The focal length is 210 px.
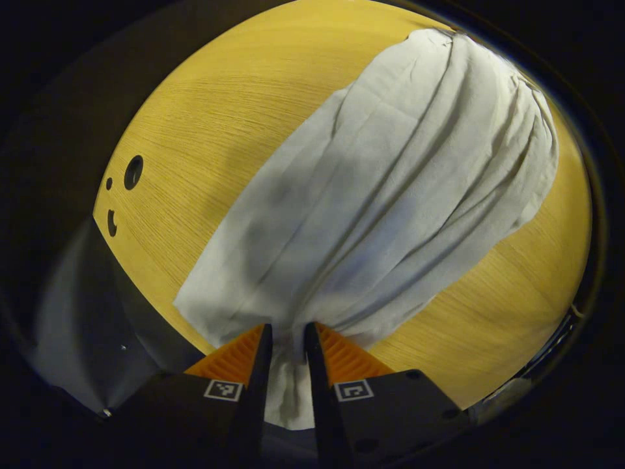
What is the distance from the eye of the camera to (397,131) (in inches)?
4.99

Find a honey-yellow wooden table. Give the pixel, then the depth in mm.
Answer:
(213, 116), 178 mm

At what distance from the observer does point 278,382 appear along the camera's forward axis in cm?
13.4

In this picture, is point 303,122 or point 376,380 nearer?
point 376,380

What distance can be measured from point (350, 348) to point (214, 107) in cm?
28.5

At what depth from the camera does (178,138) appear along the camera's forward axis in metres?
0.189

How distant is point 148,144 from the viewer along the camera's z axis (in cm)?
20.6

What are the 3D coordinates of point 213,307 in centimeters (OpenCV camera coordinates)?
(-8.6, 7.3, 15.9)

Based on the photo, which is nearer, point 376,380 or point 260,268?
point 376,380

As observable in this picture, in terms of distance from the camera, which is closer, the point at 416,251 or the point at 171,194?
the point at 416,251

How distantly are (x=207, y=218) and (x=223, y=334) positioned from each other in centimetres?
12.4

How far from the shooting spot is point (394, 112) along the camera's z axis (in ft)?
0.416

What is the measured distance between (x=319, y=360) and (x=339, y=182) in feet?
0.413

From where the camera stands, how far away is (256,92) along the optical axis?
167mm

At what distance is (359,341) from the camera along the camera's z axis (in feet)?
0.442

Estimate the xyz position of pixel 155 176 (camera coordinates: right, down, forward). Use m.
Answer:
(-0.195, -0.086, 0.197)

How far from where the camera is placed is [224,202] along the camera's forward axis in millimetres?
173

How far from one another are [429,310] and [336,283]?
0.267 feet
